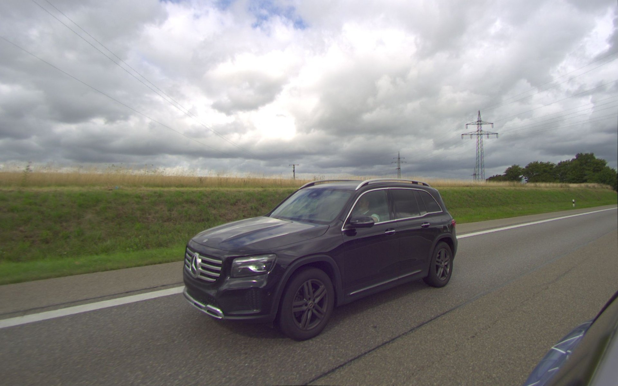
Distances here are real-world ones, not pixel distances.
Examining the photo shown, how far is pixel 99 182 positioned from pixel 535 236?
15166 mm

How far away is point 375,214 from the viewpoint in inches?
162

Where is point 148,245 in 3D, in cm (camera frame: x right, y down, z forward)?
(-430, 149, 876)

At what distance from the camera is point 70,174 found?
471 inches

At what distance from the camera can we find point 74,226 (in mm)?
8400

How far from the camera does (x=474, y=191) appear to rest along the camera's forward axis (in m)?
26.5

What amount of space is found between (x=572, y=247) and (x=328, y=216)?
730 cm

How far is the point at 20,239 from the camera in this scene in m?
7.45

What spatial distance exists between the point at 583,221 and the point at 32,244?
2184 cm

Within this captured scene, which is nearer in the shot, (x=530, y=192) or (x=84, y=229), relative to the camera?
(x=84, y=229)

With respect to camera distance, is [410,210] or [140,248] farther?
[140,248]

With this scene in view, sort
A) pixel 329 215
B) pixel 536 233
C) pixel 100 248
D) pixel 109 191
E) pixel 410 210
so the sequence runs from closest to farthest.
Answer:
pixel 410 210 → pixel 329 215 → pixel 100 248 → pixel 109 191 → pixel 536 233

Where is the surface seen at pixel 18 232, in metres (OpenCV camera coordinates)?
(-6.78, 0.99, 7.56)

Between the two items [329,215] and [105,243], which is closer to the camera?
[329,215]

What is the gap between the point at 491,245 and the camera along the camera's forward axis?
28.9 ft

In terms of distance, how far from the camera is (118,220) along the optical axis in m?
9.15

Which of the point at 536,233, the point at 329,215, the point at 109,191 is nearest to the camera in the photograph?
the point at 329,215

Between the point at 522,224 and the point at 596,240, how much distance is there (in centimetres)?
483

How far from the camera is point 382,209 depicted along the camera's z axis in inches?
162

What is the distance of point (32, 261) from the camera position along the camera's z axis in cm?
659

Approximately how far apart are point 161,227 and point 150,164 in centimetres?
662

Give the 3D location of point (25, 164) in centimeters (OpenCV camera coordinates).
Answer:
(-1082, -92, 1237)

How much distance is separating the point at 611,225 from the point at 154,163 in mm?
21390
